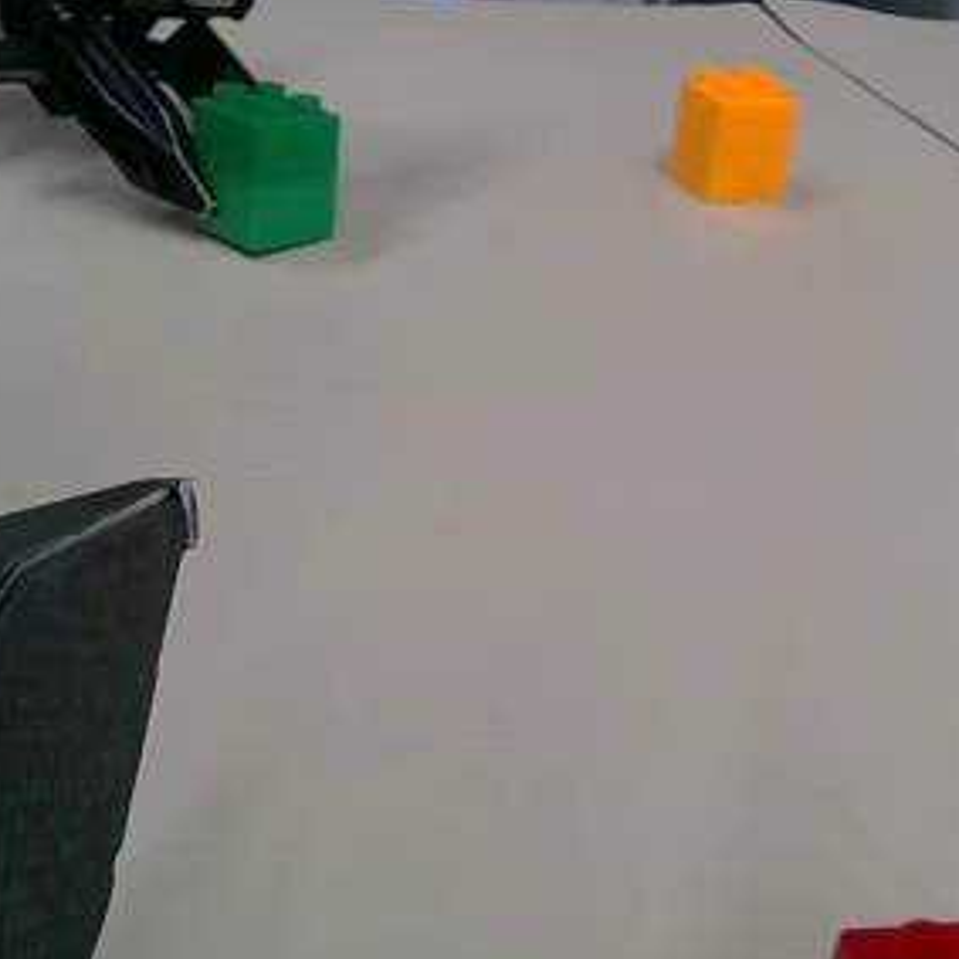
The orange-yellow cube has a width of 40mm.
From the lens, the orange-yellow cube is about 460mm away.
